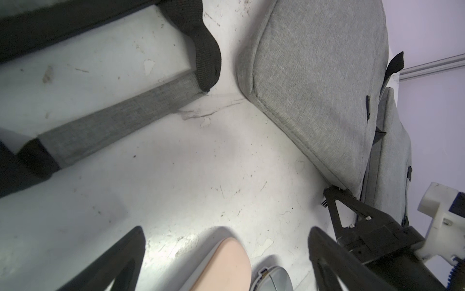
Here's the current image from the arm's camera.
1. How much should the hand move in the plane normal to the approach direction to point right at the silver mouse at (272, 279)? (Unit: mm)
44mm right, 108mm down.
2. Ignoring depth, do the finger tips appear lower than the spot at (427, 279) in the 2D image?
No.
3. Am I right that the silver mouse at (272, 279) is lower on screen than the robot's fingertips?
Yes.
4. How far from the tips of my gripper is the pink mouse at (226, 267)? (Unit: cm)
5.4cm.
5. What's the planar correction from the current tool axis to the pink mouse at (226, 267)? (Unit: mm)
3mm left, 52mm down.
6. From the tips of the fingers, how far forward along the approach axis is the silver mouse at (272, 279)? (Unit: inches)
1.2in.
